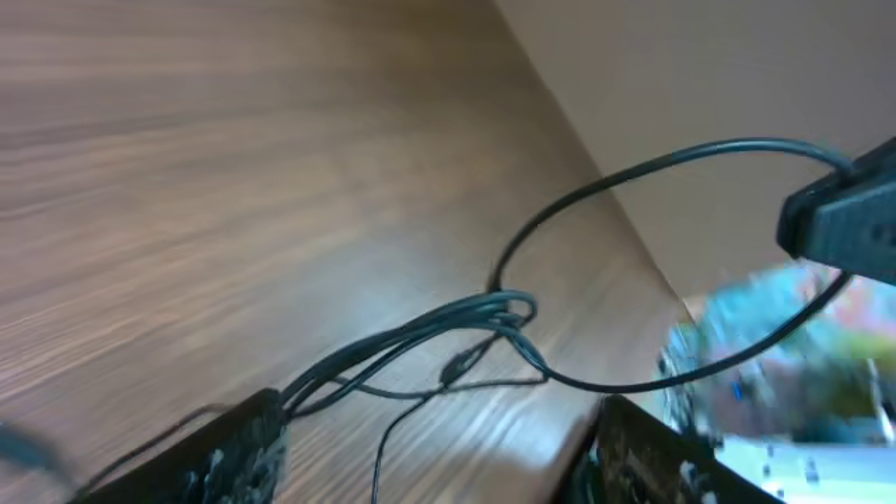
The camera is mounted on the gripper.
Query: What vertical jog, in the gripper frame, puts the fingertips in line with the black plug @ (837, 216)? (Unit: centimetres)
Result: up: 2.8 centimetres
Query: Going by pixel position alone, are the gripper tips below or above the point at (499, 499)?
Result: above
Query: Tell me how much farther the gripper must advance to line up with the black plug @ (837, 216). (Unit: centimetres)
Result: 4.1 centimetres
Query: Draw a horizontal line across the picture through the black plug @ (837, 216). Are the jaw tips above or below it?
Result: below
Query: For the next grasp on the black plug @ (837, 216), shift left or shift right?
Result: right
